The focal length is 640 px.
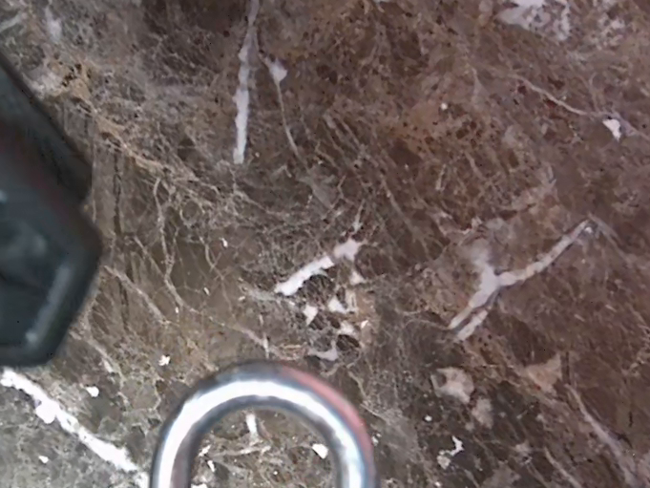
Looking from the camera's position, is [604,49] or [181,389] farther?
[604,49]

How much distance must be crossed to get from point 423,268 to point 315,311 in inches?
1.86

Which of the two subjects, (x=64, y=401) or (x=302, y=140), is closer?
(x=64, y=401)

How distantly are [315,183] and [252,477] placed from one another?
116 millimetres

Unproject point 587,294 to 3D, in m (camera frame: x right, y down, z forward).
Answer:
(0.104, 0.022, 0.277)

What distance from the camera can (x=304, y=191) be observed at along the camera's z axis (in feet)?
0.915

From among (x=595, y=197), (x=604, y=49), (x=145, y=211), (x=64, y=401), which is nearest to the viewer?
(x=64, y=401)

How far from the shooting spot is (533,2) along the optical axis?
0.315 metres

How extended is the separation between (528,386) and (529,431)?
0.66 inches

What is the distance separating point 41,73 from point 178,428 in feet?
0.798

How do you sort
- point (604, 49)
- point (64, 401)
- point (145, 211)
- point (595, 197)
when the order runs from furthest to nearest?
1. point (604, 49)
2. point (595, 197)
3. point (145, 211)
4. point (64, 401)

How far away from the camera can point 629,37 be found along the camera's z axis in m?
0.313

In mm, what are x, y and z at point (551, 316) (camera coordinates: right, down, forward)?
(89, 30, 272)

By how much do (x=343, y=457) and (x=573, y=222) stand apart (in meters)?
0.225

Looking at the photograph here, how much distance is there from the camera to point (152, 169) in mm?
275

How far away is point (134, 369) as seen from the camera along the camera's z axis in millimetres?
248

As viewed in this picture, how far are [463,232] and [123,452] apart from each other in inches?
6.37

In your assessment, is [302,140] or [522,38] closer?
[302,140]

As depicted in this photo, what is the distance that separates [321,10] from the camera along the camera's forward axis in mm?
305

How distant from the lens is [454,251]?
27.7 cm

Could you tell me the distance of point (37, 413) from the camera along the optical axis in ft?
0.784

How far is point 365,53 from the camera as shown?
30.1 cm

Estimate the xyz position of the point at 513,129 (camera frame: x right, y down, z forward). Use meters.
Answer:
(0.076, -0.041, 0.296)
